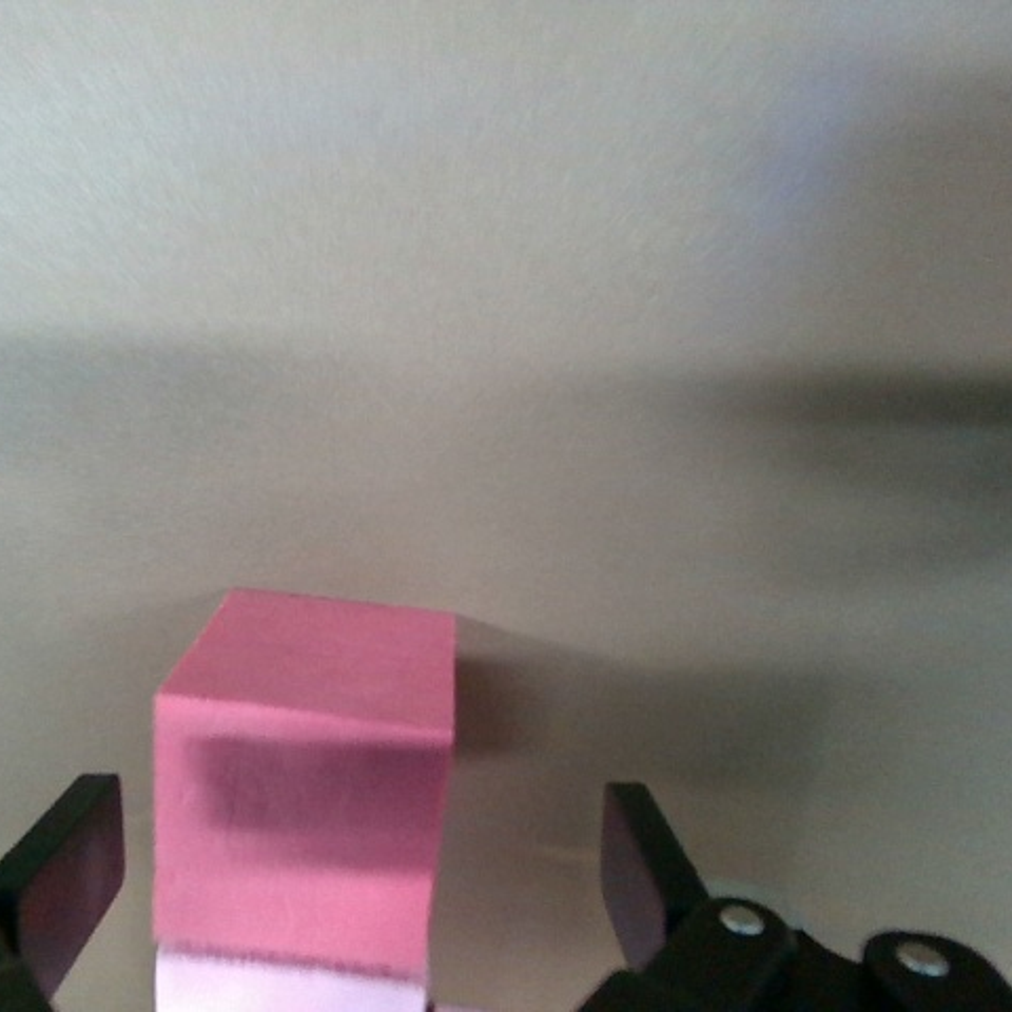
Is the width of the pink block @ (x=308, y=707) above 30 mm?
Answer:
Yes.
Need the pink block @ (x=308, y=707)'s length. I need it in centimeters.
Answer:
8.2 cm.
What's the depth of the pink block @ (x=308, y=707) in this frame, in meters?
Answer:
0.163 m.
